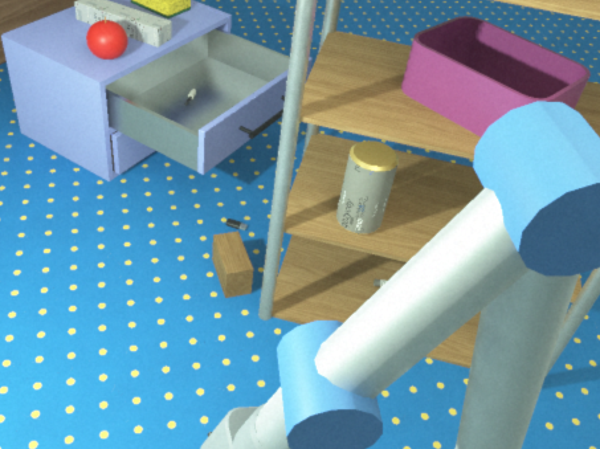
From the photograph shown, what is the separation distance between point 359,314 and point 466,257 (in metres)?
0.093

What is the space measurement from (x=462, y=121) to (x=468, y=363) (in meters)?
0.406

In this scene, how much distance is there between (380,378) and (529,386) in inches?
4.62

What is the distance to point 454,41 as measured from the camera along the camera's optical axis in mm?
883

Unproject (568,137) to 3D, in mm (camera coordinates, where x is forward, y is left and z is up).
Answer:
(345, -146, 47)

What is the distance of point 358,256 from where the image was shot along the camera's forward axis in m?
1.137

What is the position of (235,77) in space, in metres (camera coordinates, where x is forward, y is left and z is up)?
(1.332, 0.139, 0.315)

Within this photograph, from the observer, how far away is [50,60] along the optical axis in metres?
1.107

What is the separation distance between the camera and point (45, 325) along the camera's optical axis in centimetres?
95.2

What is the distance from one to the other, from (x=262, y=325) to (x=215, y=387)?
13.6 cm

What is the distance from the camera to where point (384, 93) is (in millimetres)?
828

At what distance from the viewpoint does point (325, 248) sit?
1142mm

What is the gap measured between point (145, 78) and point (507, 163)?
1006 millimetres

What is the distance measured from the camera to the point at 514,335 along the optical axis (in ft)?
1.397

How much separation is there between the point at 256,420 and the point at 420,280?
0.665 ft

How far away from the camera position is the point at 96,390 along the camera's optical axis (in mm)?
883

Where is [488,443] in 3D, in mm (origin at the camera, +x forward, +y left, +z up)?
(525, -154, -179)

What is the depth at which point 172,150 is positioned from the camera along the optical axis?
1.091 meters
